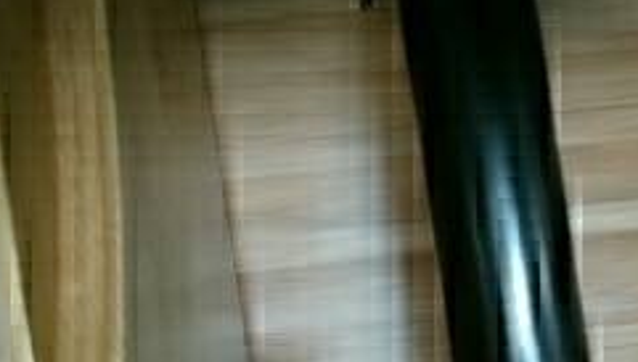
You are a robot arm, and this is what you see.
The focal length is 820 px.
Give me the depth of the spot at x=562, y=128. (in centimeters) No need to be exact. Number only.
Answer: 19
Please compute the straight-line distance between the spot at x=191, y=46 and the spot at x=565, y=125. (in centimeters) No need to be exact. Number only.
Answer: 9
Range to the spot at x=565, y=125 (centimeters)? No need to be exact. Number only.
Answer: 19
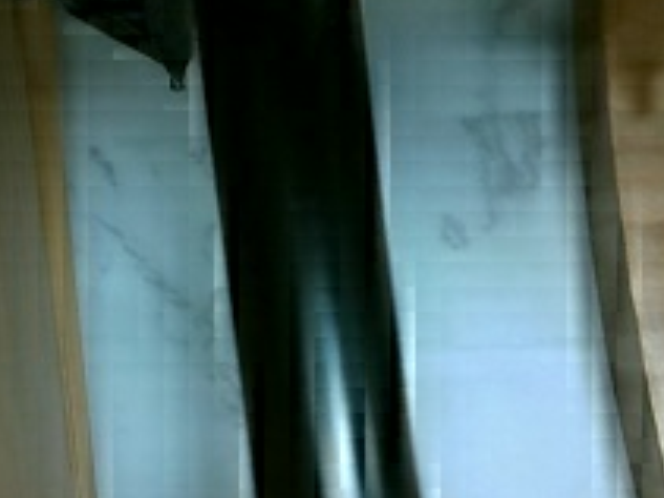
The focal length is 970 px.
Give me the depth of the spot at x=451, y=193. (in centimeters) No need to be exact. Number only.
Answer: 21
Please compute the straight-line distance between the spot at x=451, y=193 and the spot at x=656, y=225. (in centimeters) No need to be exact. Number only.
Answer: 4
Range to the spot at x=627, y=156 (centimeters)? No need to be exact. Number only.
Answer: 19
